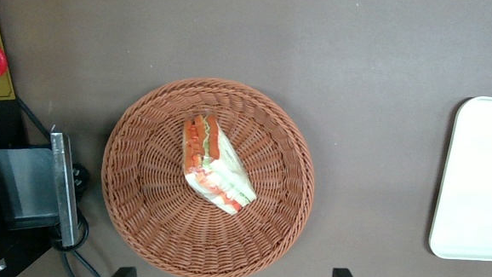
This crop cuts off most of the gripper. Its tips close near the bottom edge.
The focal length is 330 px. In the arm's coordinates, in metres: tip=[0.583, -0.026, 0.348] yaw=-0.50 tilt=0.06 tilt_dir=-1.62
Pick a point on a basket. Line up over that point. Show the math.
Basket: at (207, 246)
Spot straight below the gripper: (246, 152)
Error right in the image ≈ -0.065 m
Error up in the image ≈ -0.150 m
Image right, in the arm's axes = (cos(yaw), sin(yaw)) = (cos(-0.50), sin(-0.50)) = (0.878, -0.479)
Image up, in the arm's axes = (-sin(yaw), cos(yaw)) = (0.479, 0.878)
Move = error right · image right + error up · image up = -0.065 · (0.878, -0.479) + (-0.150) · (0.479, 0.878) = (-0.129, -0.101) m
Target = tip + move = (0.583, -0.026) + (-0.129, -0.101) = (0.454, -0.127) m
Length of the move = √((-0.129)² + (-0.101)²) = 0.164 m
Lined up before moving (within 0.02 m)? 0.164 ≥ 0.02, so no
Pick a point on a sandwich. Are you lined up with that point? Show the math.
Sandwich: at (214, 166)
Spot straight below the gripper: (246, 152)
Error right in the image ≈ -0.033 m
Error up in the image ≈ 0.006 m (measured in the arm's xy plane; from this camera angle, the point appears below the landing spot)
Image right, in the arm's axes = (cos(yaw), sin(yaw)) = (cos(-0.50), sin(-0.50)) = (0.878, -0.479)
Image up, in the arm's axes = (-sin(yaw), cos(yaw)) = (0.479, 0.878)
Move = error right · image right + error up · image up = -0.033 · (0.878, -0.479) + 0.006 · (0.479, 0.878) = (-0.026, 0.021) m
Target = tip + move = (0.583, -0.026) + (-0.026, 0.021) = (0.557, -0.005) m
Length of the move = √((-0.026)² + 0.021²) = 0.033 m
Lined up (within 0.02 m)? 0.033 ≥ 0.02, so no
